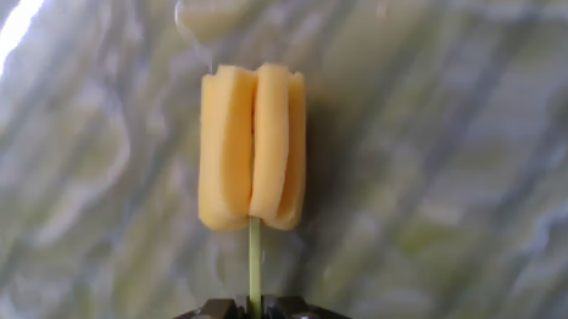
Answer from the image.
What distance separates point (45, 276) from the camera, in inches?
Roughly 11.3 in from the viewpoint.
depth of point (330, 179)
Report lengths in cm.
It's roughly 27.2 cm from the lens.
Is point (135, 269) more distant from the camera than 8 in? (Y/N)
Y
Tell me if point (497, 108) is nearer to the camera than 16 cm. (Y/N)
N
